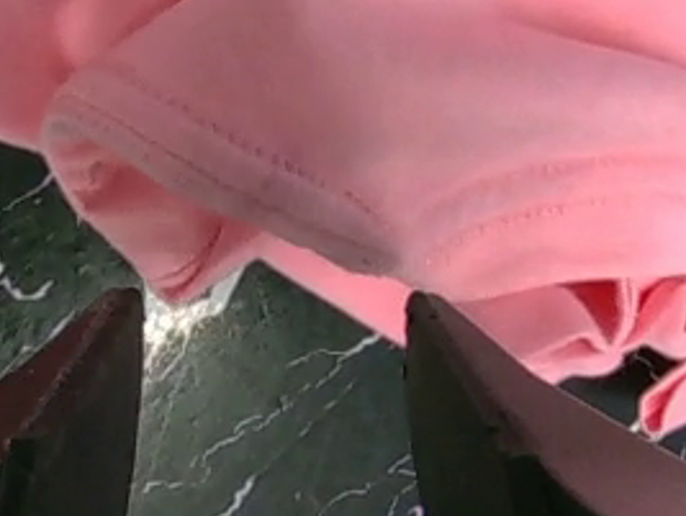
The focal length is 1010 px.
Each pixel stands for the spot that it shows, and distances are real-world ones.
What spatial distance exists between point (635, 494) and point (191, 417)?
0.147 metres

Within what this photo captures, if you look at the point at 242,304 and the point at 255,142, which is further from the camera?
the point at 242,304

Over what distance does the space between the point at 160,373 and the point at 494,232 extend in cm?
8.1

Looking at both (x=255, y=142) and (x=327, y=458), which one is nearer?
(x=255, y=142)

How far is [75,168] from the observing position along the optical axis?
0.154m

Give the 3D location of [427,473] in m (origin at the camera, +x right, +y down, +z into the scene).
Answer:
(0.011, 0.027, 0.132)

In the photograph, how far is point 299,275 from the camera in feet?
0.641

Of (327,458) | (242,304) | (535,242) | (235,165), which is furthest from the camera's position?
(327,458)

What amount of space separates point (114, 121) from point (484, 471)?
0.076 m

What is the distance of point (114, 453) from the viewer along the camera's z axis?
0.125 metres

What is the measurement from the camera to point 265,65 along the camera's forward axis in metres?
0.144

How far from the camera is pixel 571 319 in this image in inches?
7.62

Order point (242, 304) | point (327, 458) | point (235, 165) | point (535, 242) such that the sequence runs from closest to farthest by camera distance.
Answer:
point (235, 165), point (535, 242), point (242, 304), point (327, 458)

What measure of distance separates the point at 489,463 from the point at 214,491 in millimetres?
140

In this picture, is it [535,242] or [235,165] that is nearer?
[235,165]

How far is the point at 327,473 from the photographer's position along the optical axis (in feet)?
0.775

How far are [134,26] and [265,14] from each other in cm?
2.4

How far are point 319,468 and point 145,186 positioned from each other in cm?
10.0

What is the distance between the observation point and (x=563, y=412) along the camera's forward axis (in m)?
0.101

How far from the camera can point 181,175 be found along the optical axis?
144 millimetres

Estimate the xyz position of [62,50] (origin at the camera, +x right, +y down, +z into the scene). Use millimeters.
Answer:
(-43, -32, 152)

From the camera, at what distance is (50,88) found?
6.04 inches

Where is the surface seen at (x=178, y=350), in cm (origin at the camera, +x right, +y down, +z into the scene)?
(-3.4, 1.9, 20.8)
